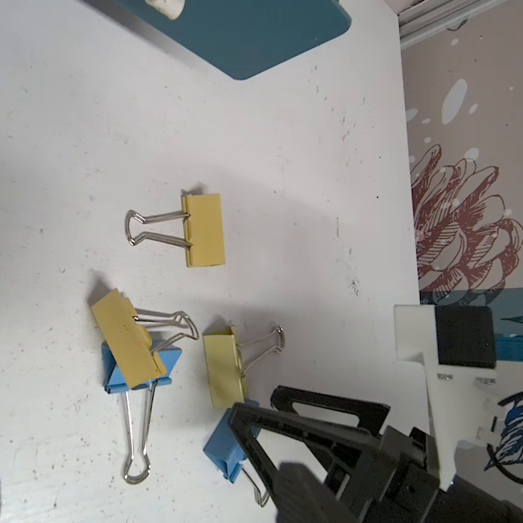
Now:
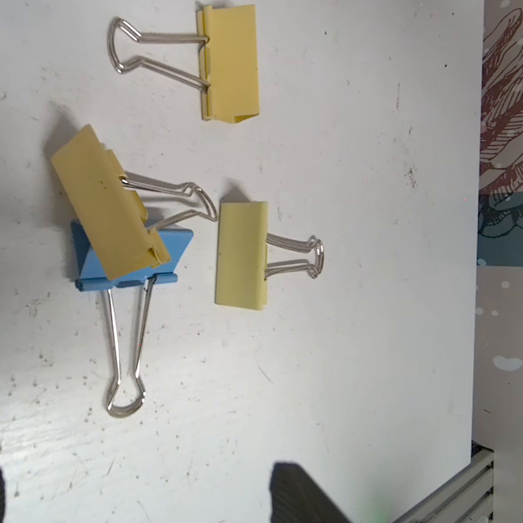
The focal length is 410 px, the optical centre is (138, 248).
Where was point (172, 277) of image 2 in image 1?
[168, 380]
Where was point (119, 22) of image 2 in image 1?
[132, 213]
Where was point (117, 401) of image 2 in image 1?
[131, 472]
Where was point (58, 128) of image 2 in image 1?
[96, 286]
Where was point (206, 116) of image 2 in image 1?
[190, 265]
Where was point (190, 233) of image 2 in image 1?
[180, 350]
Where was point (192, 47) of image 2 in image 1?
[179, 220]
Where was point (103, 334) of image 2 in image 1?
[122, 423]
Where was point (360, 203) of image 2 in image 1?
[311, 312]
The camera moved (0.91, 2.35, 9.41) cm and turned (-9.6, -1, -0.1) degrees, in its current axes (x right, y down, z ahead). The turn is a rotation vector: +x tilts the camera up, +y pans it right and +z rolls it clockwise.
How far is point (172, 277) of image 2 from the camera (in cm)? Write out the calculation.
Same point in image 1: (168, 380)
Lens distortion: small, but non-square pixels can throw off triangulation
Depth ≈ 18.7 cm
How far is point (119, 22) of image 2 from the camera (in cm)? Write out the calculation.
Same point in image 1: (132, 213)
Lens distortion: small, but non-square pixels can throw off triangulation
Depth ≈ 17.8 cm
